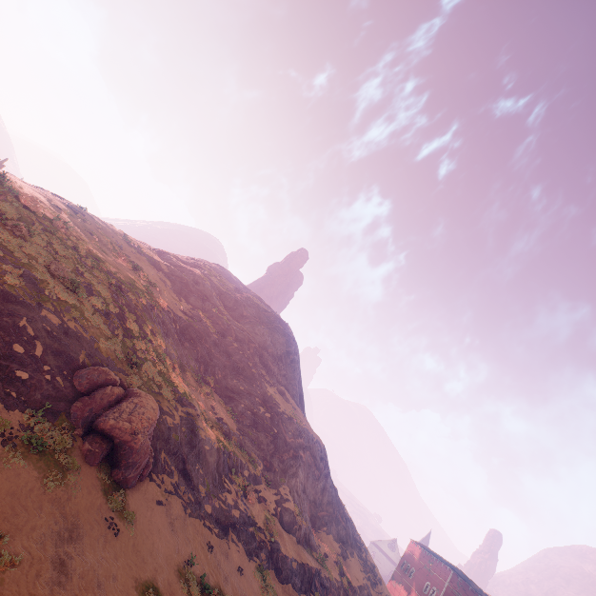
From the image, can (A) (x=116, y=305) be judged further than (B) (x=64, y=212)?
No

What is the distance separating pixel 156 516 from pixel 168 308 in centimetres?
2002

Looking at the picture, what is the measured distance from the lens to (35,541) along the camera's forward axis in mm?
8634

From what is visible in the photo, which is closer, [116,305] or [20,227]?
[20,227]

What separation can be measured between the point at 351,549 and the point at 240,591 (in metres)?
28.0

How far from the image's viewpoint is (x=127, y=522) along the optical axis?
1223cm

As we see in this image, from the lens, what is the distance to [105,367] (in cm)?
1628

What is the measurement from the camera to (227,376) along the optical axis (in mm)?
34002

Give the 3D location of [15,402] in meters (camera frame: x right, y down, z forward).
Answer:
(-10.59, 3.92, 11.35)

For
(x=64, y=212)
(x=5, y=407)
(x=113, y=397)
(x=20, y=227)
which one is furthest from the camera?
(x=64, y=212)

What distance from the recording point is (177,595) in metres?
11.5

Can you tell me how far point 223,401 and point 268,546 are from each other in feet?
42.4

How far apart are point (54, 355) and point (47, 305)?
2.77 m

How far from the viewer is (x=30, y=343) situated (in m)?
12.9

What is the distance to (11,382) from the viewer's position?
11586 mm

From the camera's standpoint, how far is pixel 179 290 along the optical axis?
3842 cm

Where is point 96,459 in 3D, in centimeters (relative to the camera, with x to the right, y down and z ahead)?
(-848, 679, 1275)

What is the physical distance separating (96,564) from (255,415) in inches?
907

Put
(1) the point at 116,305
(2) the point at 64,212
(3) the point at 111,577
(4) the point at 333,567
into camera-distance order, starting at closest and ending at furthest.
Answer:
1. (3) the point at 111,577
2. (1) the point at 116,305
3. (2) the point at 64,212
4. (4) the point at 333,567

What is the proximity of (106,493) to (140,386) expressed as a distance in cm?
681

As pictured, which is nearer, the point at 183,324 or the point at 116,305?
the point at 116,305

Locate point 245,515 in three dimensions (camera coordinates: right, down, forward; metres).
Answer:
(-3.66, 14.90, 20.83)

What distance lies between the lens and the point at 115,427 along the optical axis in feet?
44.0
